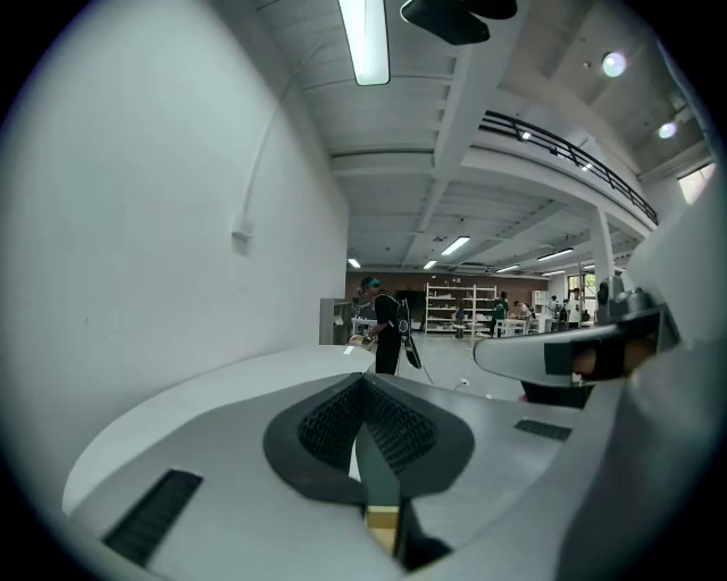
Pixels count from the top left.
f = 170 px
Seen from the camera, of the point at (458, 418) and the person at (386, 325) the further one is the person at (386, 325).
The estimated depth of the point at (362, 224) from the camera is 329cm.
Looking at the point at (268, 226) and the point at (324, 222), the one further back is the point at (324, 222).
